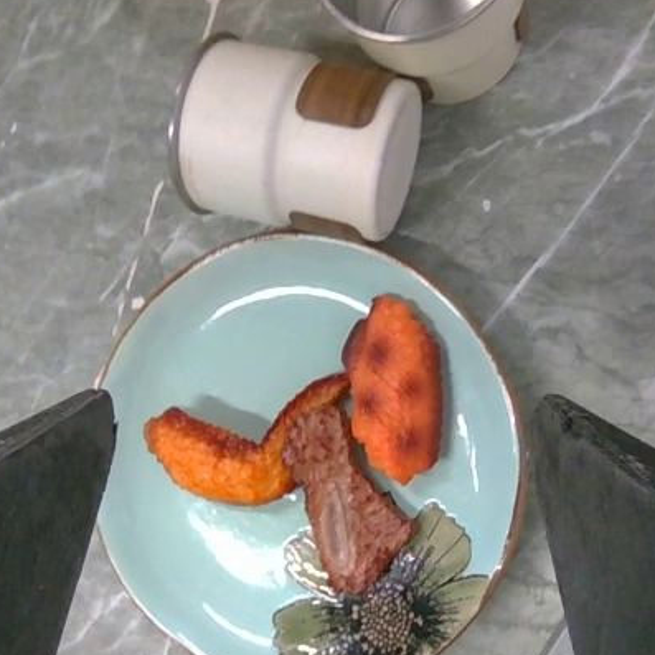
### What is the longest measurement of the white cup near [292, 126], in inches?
3.9 in

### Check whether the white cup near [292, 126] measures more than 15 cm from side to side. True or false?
false

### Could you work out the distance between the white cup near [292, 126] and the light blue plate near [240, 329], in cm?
10.5 cm

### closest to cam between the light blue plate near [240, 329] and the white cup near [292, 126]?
the white cup

